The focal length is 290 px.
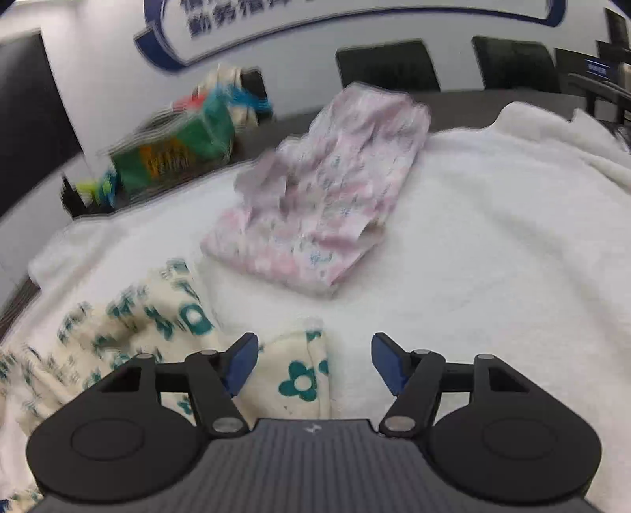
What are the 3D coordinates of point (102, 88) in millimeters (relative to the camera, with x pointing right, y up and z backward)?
(-2056, 1740, -1888)

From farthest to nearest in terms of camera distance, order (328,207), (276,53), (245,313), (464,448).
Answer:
1. (276,53)
2. (328,207)
3. (245,313)
4. (464,448)

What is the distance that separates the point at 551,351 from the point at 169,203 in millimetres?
530

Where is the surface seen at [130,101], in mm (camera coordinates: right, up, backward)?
(-1763, 1598, -2073)

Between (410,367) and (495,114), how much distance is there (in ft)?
1.960

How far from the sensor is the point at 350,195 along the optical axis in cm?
26.2

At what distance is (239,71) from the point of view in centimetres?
141.1

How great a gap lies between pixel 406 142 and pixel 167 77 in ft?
8.755

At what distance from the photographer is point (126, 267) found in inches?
13.38

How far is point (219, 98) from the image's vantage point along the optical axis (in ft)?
1.860

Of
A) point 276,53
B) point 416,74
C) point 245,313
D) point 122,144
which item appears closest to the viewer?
point 245,313

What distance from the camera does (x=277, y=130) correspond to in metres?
0.649

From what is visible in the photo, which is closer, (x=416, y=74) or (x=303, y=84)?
(x=416, y=74)

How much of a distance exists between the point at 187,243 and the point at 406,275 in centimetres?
25.5

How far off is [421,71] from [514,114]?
1.074 meters

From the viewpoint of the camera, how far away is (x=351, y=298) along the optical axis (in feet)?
0.681

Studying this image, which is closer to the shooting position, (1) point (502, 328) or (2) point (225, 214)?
(1) point (502, 328)

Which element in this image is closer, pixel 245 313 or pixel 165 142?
pixel 245 313

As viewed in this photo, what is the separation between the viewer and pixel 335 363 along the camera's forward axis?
17.2cm

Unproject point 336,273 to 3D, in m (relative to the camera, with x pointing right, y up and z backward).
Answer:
(0.015, -0.004, -0.209)

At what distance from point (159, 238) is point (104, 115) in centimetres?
275.7

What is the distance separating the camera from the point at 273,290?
0.768ft

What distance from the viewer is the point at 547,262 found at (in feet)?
0.572
